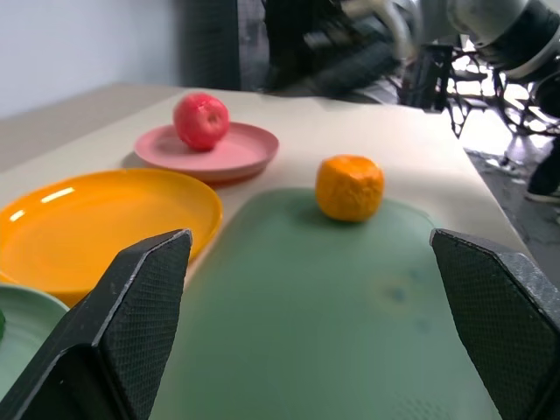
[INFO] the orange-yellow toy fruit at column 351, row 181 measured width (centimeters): 6.4
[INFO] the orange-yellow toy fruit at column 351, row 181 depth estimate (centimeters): 31.7
